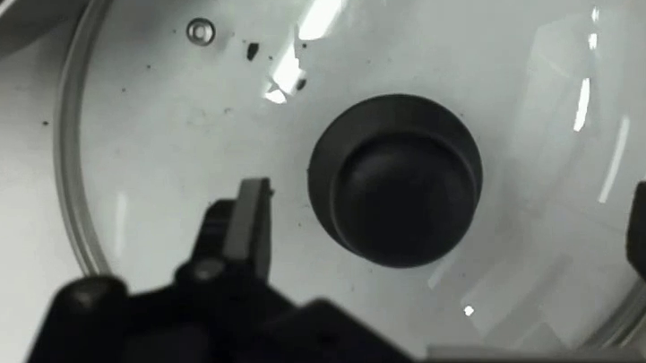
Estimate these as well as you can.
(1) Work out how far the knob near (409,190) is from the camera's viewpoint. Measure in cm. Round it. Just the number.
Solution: 21
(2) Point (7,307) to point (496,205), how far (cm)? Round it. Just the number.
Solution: 21
